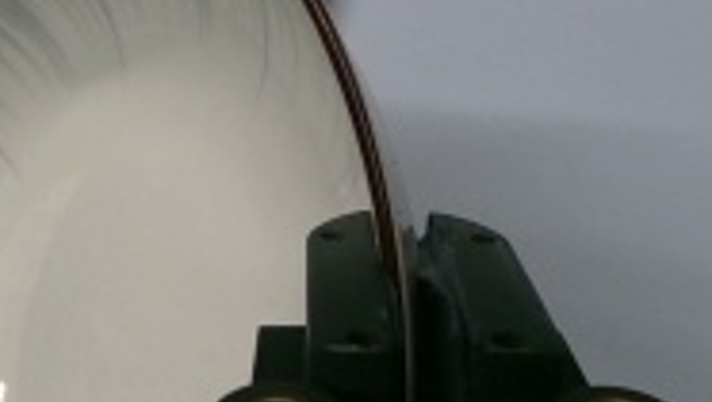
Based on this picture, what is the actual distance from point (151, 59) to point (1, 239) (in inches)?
2.54

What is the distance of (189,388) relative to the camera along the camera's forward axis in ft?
0.59

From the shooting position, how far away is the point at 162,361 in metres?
0.18

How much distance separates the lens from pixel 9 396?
0.20 meters

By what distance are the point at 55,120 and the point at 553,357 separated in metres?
0.16

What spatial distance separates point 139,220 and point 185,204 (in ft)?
0.05

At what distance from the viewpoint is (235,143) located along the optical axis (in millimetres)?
180

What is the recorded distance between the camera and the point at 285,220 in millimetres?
172

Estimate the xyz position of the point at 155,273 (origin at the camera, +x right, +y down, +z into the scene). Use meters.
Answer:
(-0.046, 0.017, 0.190)

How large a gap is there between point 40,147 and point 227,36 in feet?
0.22

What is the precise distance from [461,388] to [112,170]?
142mm

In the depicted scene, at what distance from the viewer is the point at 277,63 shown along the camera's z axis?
0.17 meters

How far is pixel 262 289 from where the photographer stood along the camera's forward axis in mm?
173

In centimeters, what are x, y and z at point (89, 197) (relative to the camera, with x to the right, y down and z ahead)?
(-6.5, -0.1, 20.2)

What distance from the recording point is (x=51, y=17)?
197mm

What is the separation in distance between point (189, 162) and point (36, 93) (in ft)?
0.16

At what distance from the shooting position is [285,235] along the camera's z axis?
17.2 centimetres

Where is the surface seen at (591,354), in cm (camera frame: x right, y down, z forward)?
(6.3, 4.1, 22.3)
